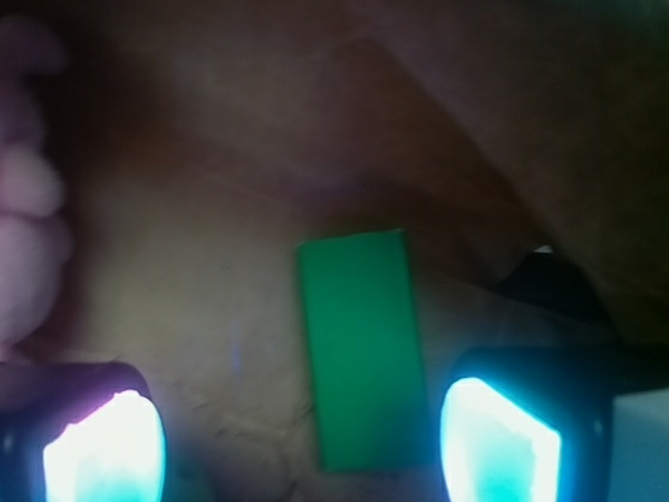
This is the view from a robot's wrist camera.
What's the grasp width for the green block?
1.1 inches.

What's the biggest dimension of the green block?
2.4 inches.

